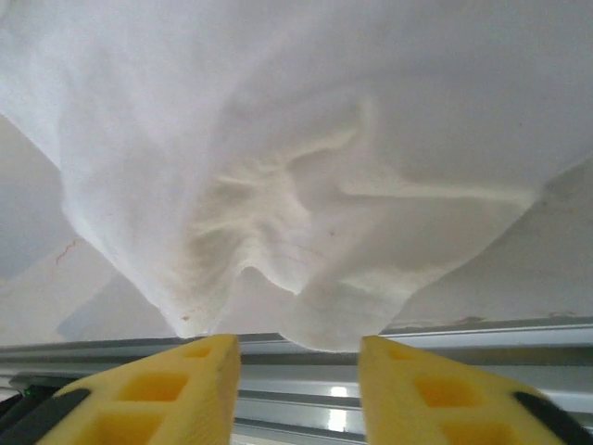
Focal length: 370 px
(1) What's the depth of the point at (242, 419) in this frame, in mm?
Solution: 227 millimeters
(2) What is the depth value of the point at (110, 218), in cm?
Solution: 13.2 centimeters
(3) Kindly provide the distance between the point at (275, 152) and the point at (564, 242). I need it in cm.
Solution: 7.2 centimeters
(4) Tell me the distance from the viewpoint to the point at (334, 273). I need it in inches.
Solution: 4.1 inches
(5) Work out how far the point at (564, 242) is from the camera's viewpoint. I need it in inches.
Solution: 3.3 inches
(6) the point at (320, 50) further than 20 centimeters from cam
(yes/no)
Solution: No
